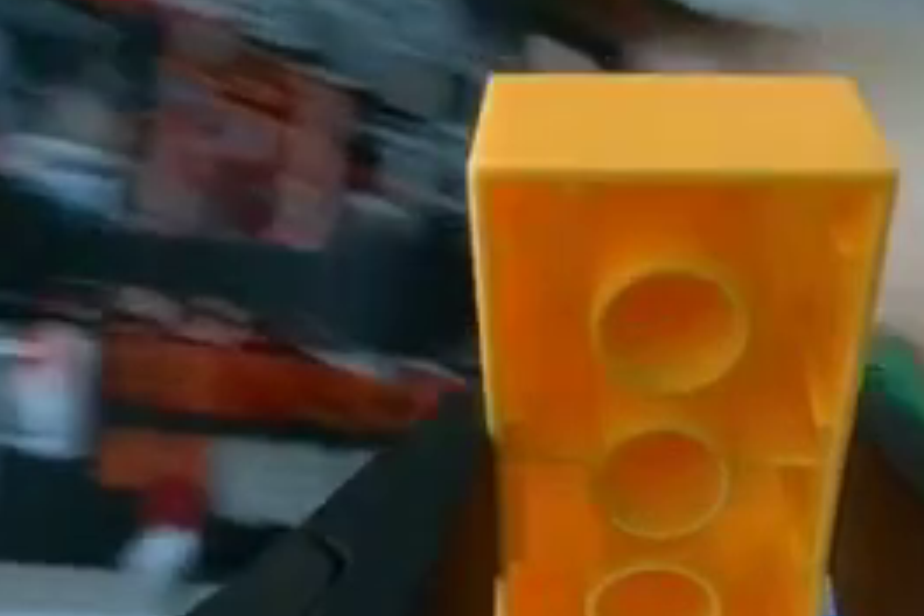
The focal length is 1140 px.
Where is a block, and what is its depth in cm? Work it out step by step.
Position in the image: (677, 190)
Opposite edges: (488, 402), (852, 407)
Size in pixels = sqrt((852 - 488)**2 + (407 - 402)**2) = 364 px
True size ~ 3.0 cm
Distance from the camera = focal length * true size / size in pixels = 1140 * 3.0 / 364 = 9.4 cm
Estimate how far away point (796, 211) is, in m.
0.086
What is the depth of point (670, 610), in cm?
10.5
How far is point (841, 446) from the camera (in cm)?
9.1
